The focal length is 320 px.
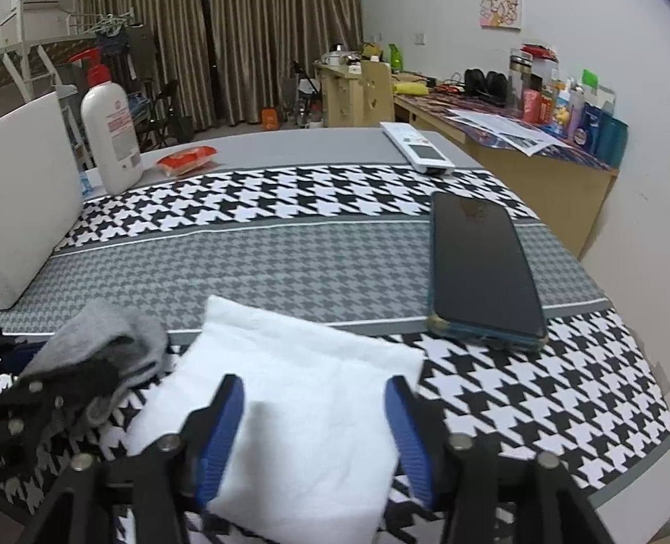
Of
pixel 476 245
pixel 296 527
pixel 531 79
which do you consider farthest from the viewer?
pixel 531 79

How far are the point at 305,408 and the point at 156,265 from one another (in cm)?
16.1

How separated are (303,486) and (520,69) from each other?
115.0cm

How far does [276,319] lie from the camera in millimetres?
157

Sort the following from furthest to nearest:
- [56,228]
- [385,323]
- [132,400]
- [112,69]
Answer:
[112,69], [56,228], [385,323], [132,400]

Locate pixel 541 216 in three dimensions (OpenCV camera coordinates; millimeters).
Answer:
(525, -152, 671)

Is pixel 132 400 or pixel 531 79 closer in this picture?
pixel 132 400

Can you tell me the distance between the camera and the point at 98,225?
10.46 inches

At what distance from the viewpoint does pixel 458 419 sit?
128 millimetres

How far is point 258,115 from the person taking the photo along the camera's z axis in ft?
10.887

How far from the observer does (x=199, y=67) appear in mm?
2825

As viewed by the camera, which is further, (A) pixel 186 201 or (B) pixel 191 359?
(A) pixel 186 201

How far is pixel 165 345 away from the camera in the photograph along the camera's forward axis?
15.2 centimetres

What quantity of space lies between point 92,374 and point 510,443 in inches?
7.89

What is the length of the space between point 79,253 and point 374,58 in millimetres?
1824

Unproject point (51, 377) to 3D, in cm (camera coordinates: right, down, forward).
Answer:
(-12.2, 4.3, 8.9)

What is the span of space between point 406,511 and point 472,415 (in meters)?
0.056

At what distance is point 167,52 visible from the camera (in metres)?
2.591

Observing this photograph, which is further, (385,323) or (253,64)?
(253,64)

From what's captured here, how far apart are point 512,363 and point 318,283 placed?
0.126 meters

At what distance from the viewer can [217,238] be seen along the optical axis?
235 millimetres

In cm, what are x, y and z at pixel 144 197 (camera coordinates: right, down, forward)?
(-21.4, -9.1, 30.6)

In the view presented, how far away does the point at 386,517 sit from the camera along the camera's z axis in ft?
0.311
